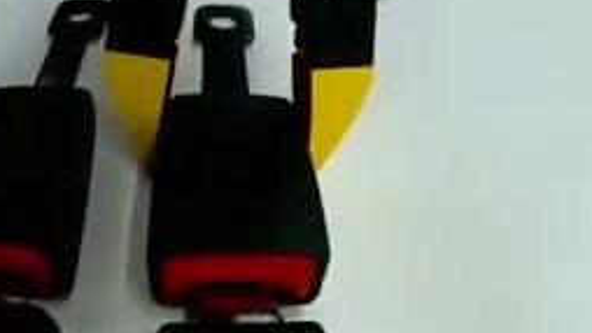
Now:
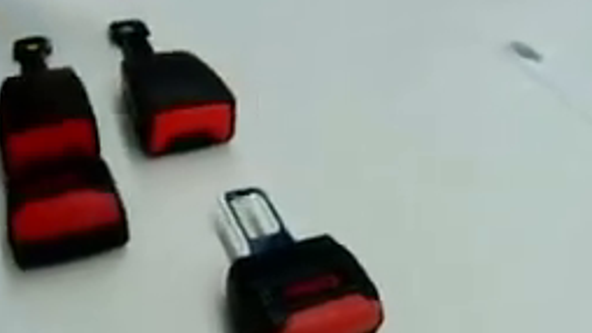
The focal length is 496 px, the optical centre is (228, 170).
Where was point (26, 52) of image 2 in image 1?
[68, 25]
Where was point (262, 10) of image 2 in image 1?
[444, 28]
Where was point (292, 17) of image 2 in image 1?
[484, 53]
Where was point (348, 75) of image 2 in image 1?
[537, 194]
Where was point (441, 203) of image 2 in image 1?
out of view
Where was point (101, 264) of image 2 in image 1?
out of view
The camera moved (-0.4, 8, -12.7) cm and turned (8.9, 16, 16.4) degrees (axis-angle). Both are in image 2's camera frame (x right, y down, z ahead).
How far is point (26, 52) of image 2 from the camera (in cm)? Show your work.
Same point in image 1: (68, 25)
Lens distortion: too large to triangulate
Estimated depth ≈ 32.2 cm
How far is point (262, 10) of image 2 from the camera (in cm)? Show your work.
Same point in image 1: (444, 28)
Lens distortion: too large to triangulate
Estimated depth ≈ 42.0 cm
